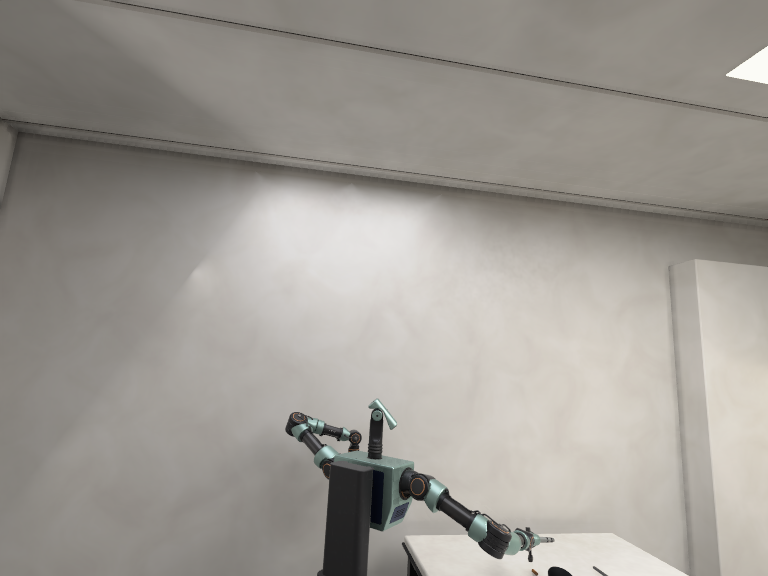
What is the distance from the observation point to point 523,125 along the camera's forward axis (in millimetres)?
2111

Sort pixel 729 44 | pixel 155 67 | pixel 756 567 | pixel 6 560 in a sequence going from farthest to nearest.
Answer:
pixel 756 567 → pixel 6 560 → pixel 155 67 → pixel 729 44

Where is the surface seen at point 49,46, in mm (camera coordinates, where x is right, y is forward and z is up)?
(-1363, 1737, 984)

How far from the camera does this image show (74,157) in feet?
8.090

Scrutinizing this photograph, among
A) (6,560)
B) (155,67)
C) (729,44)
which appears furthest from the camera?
(6,560)

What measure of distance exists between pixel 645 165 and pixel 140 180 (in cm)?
293.0

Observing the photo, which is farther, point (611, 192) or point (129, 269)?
point (611, 192)

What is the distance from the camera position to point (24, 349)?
225.6cm

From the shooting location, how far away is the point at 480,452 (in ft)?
8.497

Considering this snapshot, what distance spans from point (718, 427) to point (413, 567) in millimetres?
2068

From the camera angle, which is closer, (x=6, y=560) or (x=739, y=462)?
(x=6, y=560)

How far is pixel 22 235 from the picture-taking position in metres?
2.348

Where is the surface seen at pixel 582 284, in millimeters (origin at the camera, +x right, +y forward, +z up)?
(1354, 2909, 24)

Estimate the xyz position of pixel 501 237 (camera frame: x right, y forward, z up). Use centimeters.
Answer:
(78.9, 286.1, 33.9)

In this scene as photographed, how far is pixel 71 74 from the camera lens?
6.254ft

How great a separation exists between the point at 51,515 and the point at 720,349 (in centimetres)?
397.3

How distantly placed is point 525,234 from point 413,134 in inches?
44.41

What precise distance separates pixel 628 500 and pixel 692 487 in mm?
428

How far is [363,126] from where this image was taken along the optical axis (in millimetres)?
2195

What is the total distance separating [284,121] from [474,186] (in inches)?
51.16

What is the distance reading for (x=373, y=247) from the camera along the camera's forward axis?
2.691 metres

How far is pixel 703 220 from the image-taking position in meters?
3.180

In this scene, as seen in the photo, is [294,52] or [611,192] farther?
[611,192]
